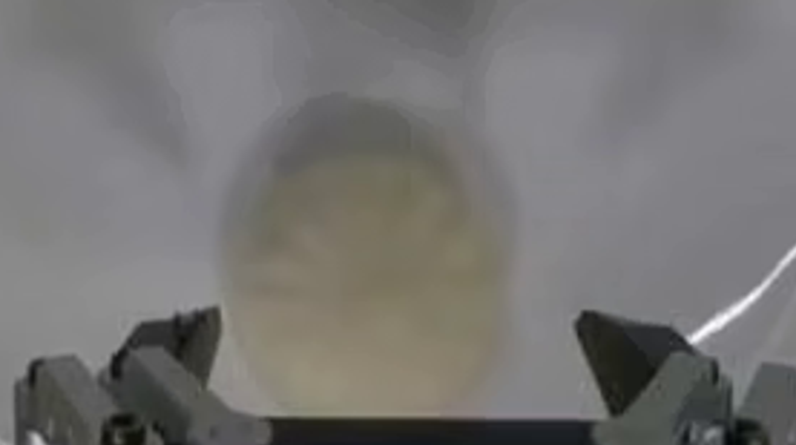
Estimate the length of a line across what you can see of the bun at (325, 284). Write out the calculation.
Actual span ≈ 8.5 cm
Edge pixels: (228, 284), (501, 284)
Apparent span = 501 − 228 = 273 px
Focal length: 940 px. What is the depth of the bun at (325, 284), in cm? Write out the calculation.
Distance = focal length × actual span / apparent span = 940 × 8.5 / 273 = 29.3 cm
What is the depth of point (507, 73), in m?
0.299
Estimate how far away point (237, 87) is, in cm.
28.6
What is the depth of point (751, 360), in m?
0.312
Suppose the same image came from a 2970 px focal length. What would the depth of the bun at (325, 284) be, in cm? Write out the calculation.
Distance = focal length × actual span / apparent span = 2970 × 8.5 / 273 = 92.5 cm
